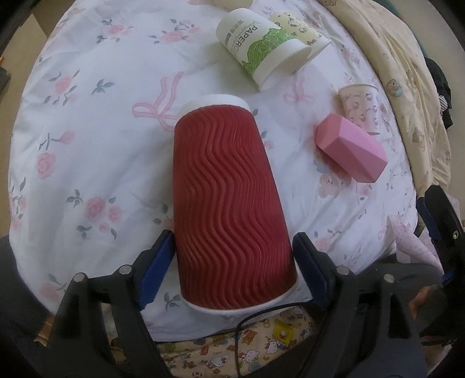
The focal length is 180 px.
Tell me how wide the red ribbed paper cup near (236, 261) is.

6.3cm

